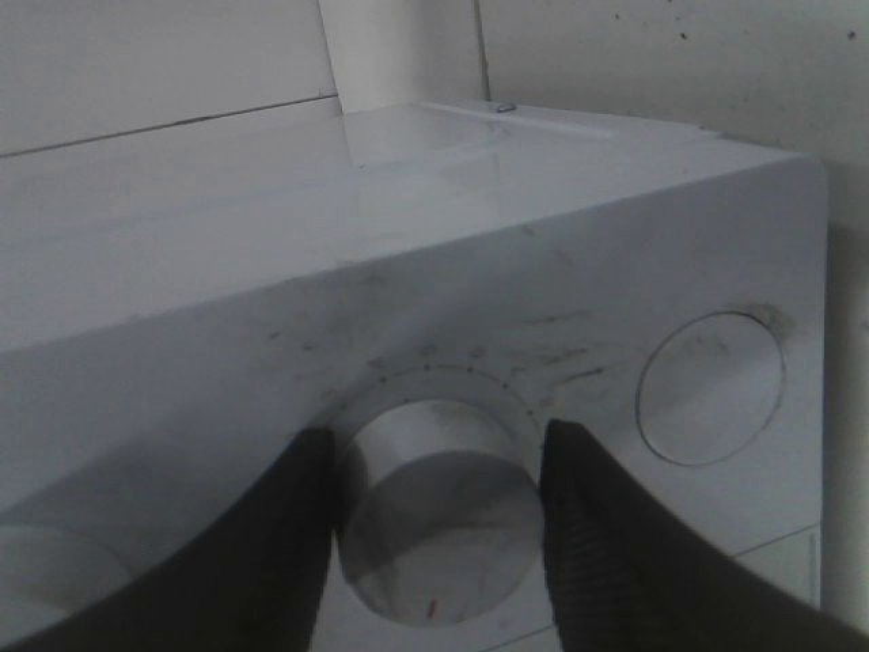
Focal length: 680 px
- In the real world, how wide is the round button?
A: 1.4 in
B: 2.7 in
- A: 1.4 in
